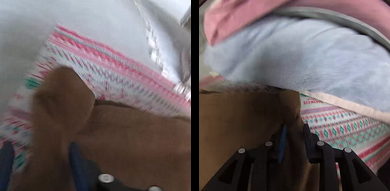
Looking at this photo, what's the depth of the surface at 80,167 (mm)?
Close to 96 mm.
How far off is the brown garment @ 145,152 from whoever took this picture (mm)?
It's about 179 mm away.
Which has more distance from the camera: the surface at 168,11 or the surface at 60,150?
The more distant is the surface at 168,11.
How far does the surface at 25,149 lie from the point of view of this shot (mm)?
Its depth is about 136 mm.
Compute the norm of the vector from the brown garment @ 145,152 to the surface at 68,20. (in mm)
I'd say 262 mm.
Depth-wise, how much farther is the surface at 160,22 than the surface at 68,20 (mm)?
450 mm.
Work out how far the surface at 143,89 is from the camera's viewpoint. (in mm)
The camera is 290 mm from the surface at 143,89.
